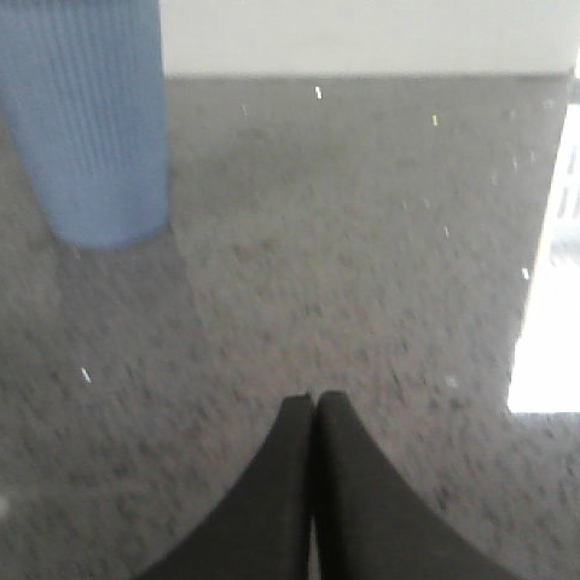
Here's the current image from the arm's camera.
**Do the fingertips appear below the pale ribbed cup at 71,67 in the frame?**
yes

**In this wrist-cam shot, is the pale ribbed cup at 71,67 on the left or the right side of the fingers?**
left

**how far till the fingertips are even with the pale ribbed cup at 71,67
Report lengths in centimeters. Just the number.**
14.4

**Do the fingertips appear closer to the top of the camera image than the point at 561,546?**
yes

